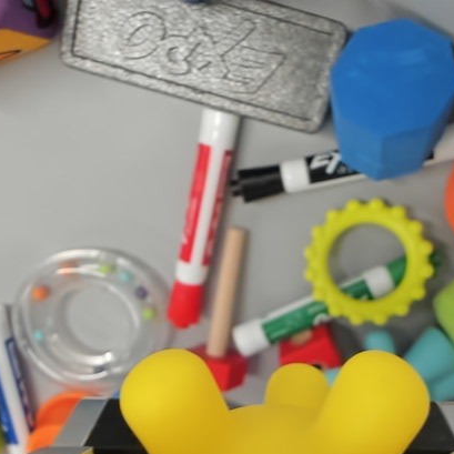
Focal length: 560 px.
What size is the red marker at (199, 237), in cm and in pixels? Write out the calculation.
Physical span ≈ 12.1 cm
Endpoints: (184, 326), (222, 112)
Apparent span = √((222 − 184)² + (326 − 112)²) = 217 px
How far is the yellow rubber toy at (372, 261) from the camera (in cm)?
29.4
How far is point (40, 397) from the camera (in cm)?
34.4
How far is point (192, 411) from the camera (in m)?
0.09
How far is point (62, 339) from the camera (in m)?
0.33
